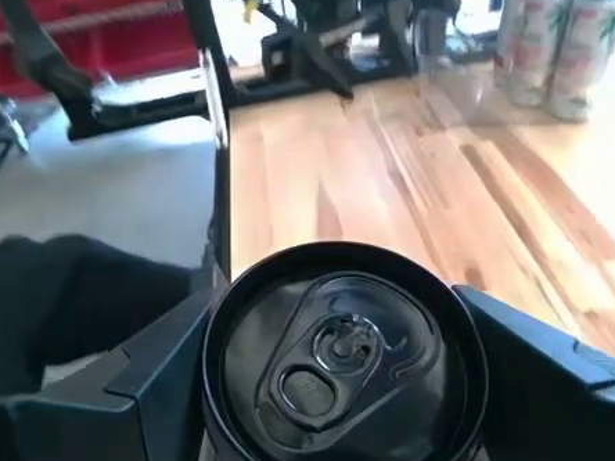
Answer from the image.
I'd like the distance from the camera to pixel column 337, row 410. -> 8.2cm
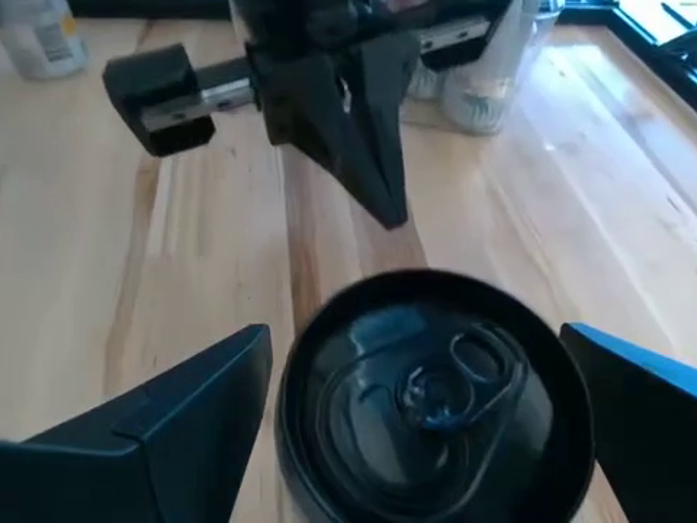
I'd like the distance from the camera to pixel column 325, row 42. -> 20.2cm
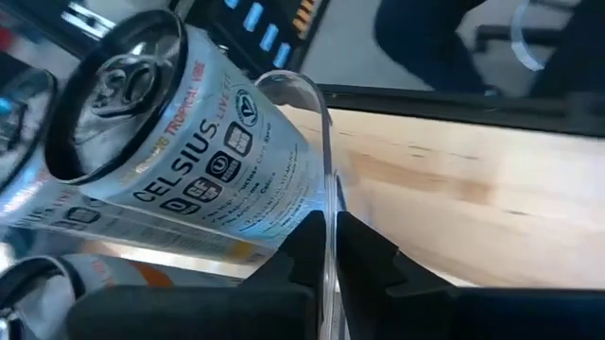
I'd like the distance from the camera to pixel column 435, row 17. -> 22.3cm
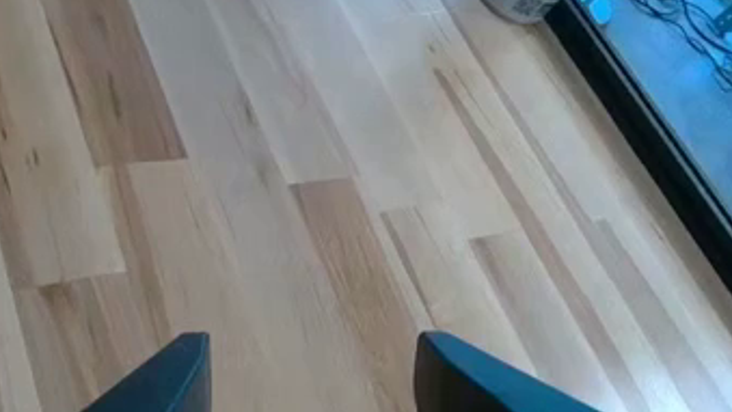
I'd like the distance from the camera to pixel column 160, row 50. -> 33.2cm
